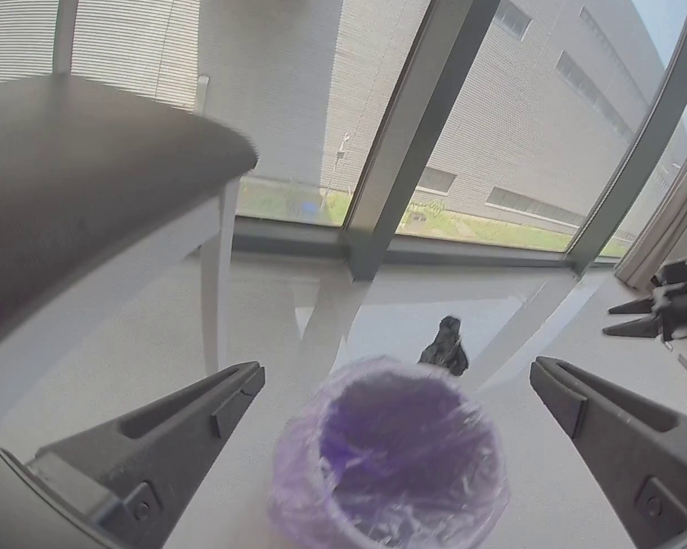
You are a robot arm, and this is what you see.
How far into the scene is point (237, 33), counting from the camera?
Around 18.1 inches
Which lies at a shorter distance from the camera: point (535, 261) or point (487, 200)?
Point (487, 200)
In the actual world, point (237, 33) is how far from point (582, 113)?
Around 46.9 inches
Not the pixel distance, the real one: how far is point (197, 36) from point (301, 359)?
Around 27.5 inches
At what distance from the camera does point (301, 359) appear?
Around 23.5 inches
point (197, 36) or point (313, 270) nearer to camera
Point (197, 36)
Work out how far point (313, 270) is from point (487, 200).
Around 27.0 inches
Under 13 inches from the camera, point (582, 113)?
No
